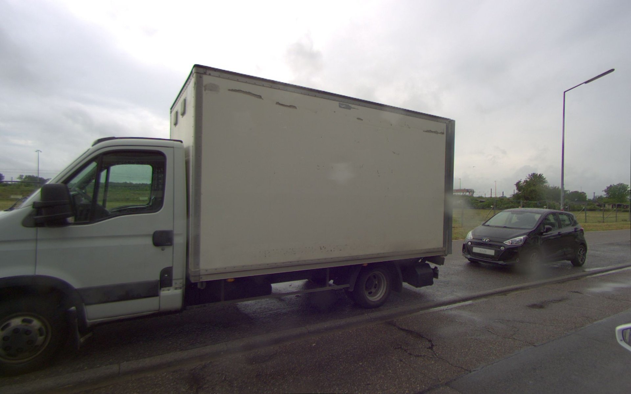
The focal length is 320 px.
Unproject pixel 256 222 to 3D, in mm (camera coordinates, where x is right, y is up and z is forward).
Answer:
(-717, -264, 3784)

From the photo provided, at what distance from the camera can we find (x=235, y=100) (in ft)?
11.9

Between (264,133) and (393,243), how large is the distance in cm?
254

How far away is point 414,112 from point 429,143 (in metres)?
0.62

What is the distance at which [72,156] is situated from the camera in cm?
306

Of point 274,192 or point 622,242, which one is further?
point 622,242

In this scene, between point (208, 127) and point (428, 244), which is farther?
point (428, 244)

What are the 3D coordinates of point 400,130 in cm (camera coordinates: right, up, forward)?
(127, 102, 498)

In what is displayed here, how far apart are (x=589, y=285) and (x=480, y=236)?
2.21 meters

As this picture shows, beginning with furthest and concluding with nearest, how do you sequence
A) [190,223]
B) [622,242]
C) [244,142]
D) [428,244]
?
[622,242], [428,244], [244,142], [190,223]

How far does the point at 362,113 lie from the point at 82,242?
3.58 m

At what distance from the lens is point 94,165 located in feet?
10.3

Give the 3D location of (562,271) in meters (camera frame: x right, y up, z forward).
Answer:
(5.90, -1.67, 7.81)

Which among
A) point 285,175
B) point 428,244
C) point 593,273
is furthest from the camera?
point 593,273

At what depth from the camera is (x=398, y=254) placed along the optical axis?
504cm

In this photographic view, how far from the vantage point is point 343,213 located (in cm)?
444

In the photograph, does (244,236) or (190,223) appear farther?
(244,236)

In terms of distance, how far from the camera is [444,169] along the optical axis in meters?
5.48

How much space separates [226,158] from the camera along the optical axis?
3576 millimetres

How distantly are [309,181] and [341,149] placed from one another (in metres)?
0.65

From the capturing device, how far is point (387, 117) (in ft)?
15.8

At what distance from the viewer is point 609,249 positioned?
11761mm

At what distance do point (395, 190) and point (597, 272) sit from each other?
674 cm
